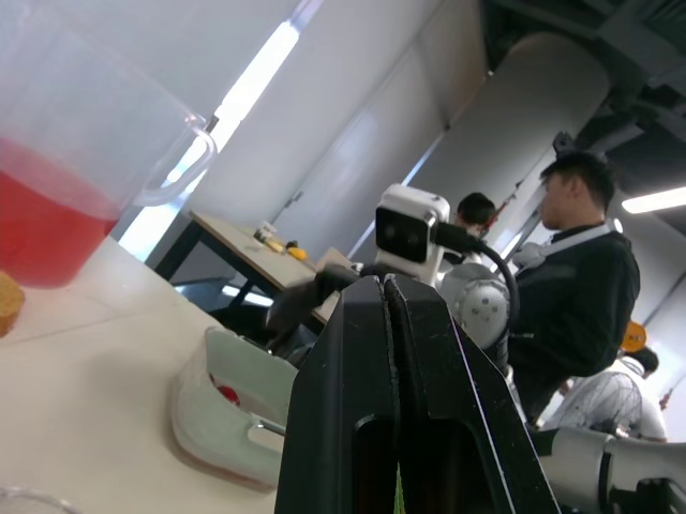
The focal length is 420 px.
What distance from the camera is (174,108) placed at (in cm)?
49.2

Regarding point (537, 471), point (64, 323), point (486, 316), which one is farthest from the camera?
point (64, 323)

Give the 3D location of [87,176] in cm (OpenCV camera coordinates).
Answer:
(-27.6, -8.8, 44.3)

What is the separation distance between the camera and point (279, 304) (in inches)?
12.68

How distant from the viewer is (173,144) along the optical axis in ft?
1.72

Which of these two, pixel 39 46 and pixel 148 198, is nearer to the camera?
pixel 39 46

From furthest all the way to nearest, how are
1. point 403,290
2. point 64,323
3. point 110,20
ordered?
point 110,20, point 64,323, point 403,290

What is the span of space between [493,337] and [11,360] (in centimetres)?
39.4

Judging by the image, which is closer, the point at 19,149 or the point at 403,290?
the point at 403,290

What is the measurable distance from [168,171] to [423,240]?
383 mm

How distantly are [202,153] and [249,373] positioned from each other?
288 mm

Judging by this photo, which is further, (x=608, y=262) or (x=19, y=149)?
(x=608, y=262)

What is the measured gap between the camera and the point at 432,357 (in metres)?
0.06

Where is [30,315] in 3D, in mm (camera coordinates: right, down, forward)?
(-311, 56, 409)

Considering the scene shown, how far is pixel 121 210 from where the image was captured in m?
0.51

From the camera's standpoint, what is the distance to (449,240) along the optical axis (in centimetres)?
31.2

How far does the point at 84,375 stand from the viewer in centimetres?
38.4

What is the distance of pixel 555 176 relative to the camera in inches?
45.64

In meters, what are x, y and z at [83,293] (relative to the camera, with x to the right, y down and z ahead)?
(-0.322, 0.043, 0.509)

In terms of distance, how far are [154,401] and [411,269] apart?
0.29 m

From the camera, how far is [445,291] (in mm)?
339

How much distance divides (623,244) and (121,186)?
3.570 feet

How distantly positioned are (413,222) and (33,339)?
357 millimetres
